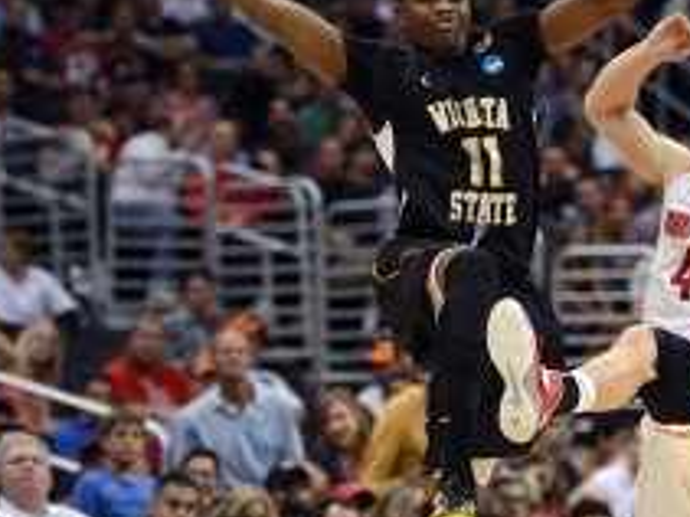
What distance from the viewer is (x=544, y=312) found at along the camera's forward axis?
11417mm

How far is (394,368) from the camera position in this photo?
20618mm

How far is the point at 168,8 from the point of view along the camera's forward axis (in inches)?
1055

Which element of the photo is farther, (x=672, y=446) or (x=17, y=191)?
(x=17, y=191)

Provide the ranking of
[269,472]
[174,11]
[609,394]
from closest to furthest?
[609,394], [269,472], [174,11]

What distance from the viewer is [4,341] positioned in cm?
2041

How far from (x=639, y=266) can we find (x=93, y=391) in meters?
3.90

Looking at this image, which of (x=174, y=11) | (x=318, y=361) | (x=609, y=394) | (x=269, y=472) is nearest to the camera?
(x=609, y=394)

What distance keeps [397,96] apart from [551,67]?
49.6ft

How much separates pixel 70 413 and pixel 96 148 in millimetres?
3338

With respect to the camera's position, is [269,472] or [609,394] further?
[269,472]

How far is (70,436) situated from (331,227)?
5.18m

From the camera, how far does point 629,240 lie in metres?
23.6

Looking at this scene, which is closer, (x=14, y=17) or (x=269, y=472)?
(x=269, y=472)

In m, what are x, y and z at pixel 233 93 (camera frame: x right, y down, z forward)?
(-0.82, -1.22, 25.45)

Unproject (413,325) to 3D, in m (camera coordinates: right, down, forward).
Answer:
(0.22, 0.22, 11.26)

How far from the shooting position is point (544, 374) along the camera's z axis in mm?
11080

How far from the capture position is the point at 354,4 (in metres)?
26.3

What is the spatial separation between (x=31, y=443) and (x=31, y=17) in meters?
10.5

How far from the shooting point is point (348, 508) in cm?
1654

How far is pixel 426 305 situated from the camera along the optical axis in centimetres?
1121

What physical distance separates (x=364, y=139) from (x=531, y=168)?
12580 mm

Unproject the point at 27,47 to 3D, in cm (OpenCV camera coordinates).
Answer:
(-230, -153, 2510)
